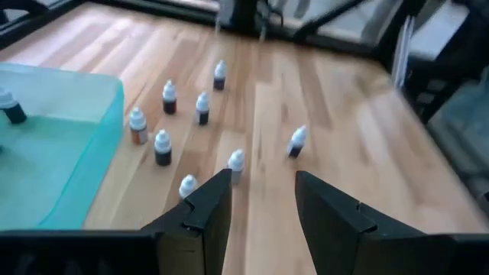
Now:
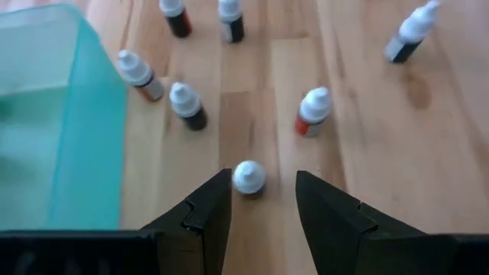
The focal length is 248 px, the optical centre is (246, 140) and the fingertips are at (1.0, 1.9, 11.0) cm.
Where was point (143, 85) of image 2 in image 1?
[137, 131]
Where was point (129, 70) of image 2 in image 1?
[134, 119]
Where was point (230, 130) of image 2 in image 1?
[183, 171]
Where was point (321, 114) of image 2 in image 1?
[239, 165]
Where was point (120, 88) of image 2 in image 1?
[120, 130]
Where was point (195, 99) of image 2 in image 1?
[169, 143]
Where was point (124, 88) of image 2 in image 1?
[122, 131]
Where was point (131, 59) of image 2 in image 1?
[138, 113]
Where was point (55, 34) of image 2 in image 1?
[100, 92]
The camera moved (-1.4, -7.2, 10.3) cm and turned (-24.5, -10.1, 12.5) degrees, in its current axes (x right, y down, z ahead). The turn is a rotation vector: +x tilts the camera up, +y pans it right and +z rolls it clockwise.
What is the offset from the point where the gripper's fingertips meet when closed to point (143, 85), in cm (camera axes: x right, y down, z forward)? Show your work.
Match in image 1: (137, 131)
Lens distortion: small
Without the rotation = (137, 131) rotated by (24.5, 10.1, -12.5) degrees = (168, 42)
Parallax in y = 42 − 85 = -43 px
Pixels from centre = 42 − 140 = -98 px
Depth = (focal length × move down − pixels from centre × move ahead) ÷ parallax = (248 × (-7.2) − (-98) × 10.3) ÷ (-43) = (-1785.6 − (-1009.4)) ÷ (-43) = -776.2 ÷ (-43) = 18.1 cm
Right of the camera = (x − centre x) × depth ÷ focal length = (143 − 246) × 18.1 ÷ 248 = -7.5 cm
Down from the camera = (y − centre y) × depth ÷ focal length = (85 − 140) × 18.1 ÷ 248 = -4.0 cm
From the fingertips = (right, down, depth) − fingertips = (-7.5, -4.0, 18.1) − (1.0, 1.9, 11.0) = (-8.5, -5.9, 7.1) cm
Between the fingers? no
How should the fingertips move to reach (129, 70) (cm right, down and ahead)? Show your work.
Match in image 1: (134, 119)
Lens distortion: small
Without the rotation = (134, 119) rotated by (24.5, 10.1, -12.5) degrees = (160, 30)
Parallax in y = 30 − 70 = -40 px
Pixels from centre = 30 − 140 = -110 px
Depth = (focal length × move down − pixels from centre × move ahead) ÷ parallax = (248 × (-7.2) − (-110) × 10.3) ÷ (-40) = (-1785.6 − (-1133)) ÷ (-40) = -652.6 ÷ (-40) = 16.3 cm
Right of the camera = (x − centre x) × depth ÷ focal length = (129 − 246) × 16.3 ÷ 248 = -7.7 cm
Down from the camera = (y − centre y) × depth ÷ focal length = (70 − 140) × 16.3 ÷ 248 = -4.6 cm
From the fingertips = (right, down, depth) − fingertips = (-7.7, -4.6, 16.3) − (1.0, 1.9, 11.0) = (-8.7, -6.5, 5.3) cm
Between the fingers? no
